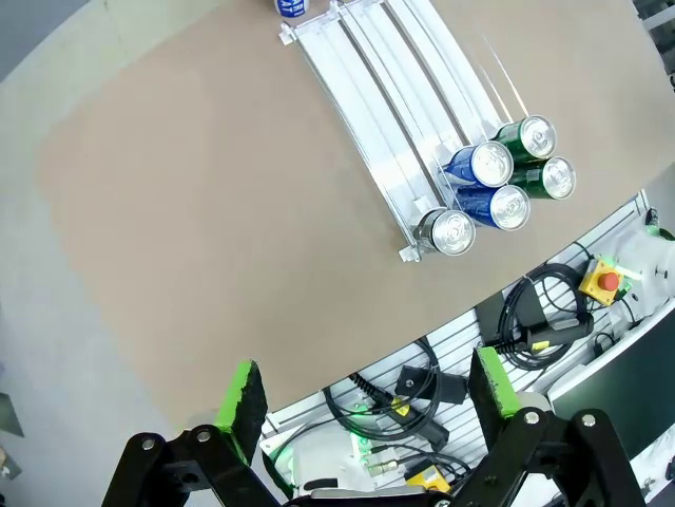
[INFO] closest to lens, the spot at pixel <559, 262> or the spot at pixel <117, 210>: spot at pixel <117, 210>
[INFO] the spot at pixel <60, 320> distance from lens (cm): 138.6
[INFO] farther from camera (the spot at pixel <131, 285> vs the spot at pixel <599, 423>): spot at pixel <131, 285>
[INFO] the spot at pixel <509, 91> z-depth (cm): 51.4
